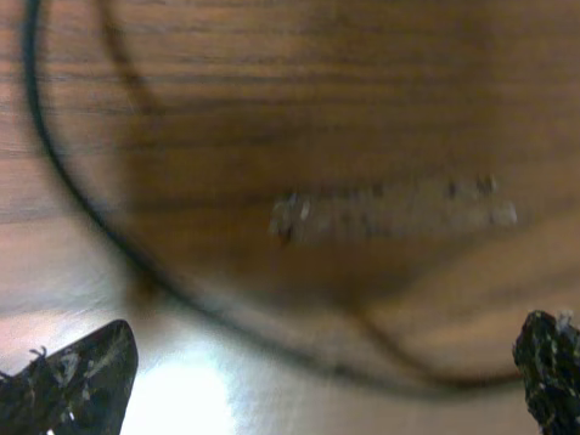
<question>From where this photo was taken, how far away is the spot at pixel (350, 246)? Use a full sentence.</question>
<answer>Looking through the camera, the spot at pixel (350, 246) is about 13.2 cm away.</answer>
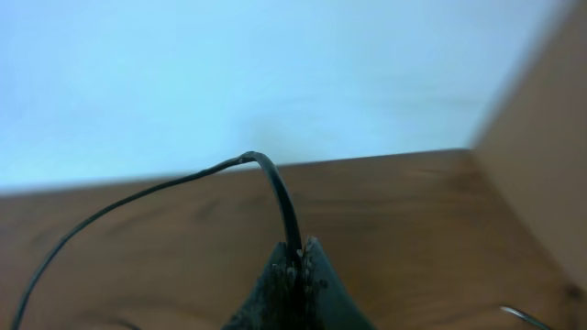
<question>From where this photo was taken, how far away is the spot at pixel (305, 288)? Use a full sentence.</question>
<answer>Looking through the camera, the spot at pixel (305, 288) is about 6.5 cm away.</answer>
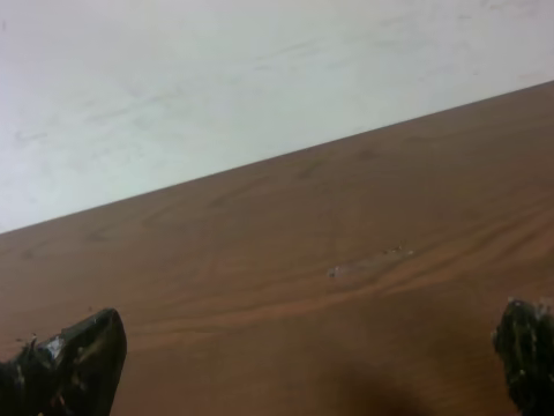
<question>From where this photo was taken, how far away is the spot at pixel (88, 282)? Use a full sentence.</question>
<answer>Looking through the camera, the spot at pixel (88, 282) is about 47.0 cm away.</answer>
